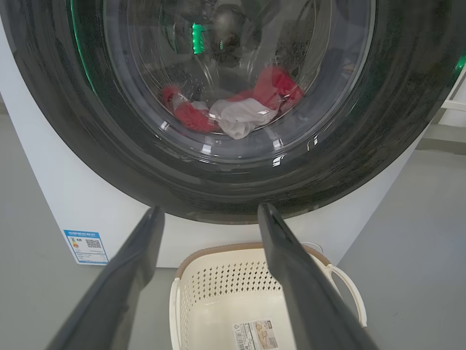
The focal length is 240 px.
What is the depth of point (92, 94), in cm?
27.7
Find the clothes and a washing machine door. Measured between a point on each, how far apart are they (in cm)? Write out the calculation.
Clothes: at (192, 117), depth ≈ 40.2 cm
Washing machine door: at (393, 122), depth ≈ 27.9 cm
Gap across the image ≈ 25.3 cm
Depth gap = 40.2 - 27.9 = 12.3 cm
Total distance = √(gap across the image² + depth gap²) = √(25.3² + 12.3²) = 28.1 cm
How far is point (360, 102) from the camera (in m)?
0.283
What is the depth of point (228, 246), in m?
0.444
